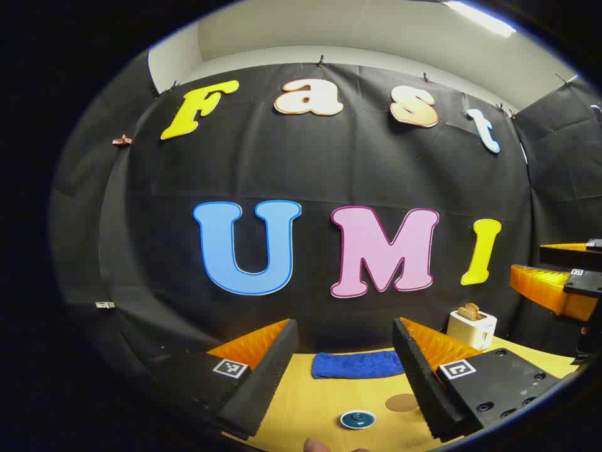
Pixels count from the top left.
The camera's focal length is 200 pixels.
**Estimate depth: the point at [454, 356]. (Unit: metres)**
0.058 m.

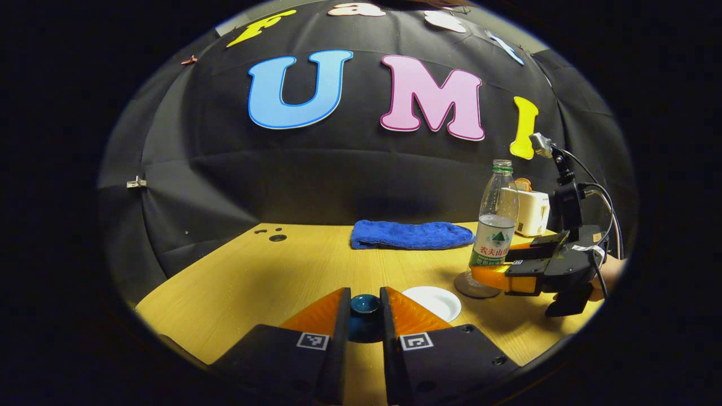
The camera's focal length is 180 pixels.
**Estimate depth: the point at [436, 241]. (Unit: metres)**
0.440 m.

